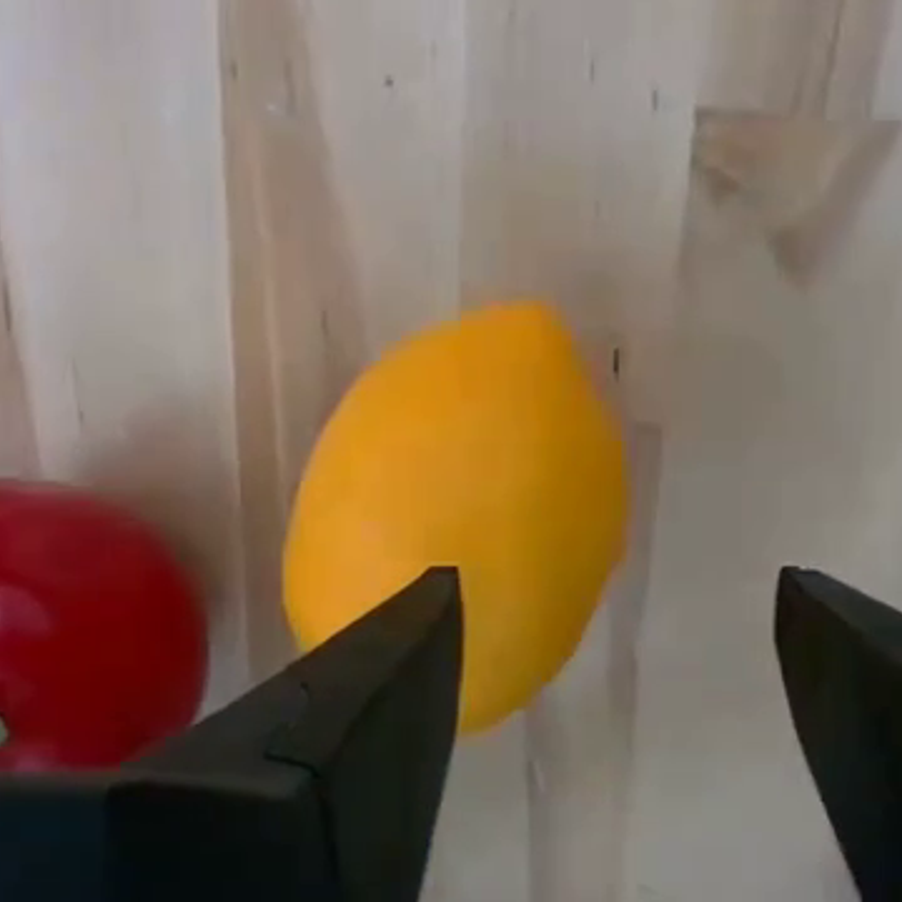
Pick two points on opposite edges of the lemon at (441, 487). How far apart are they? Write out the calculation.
Physical span ≈ 5.3 cm
Edges: (327, 426), (609, 578)
Span in the image = √((609 − 327)² + (578 − 426)²) = 320 px
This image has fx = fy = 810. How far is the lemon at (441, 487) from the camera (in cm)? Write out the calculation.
Distance = focal length × physical span ÷ span in the image = 810 × 5.3 ÷ 320 = 13.4 cm
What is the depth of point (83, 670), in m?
0.13
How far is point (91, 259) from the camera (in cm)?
16.2
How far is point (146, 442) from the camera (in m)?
0.17
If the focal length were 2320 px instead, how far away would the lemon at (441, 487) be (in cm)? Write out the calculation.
Distance = focal length × physical span ÷ span in the image = 2320 × 5.3 ÷ 320 = 38.4 cm
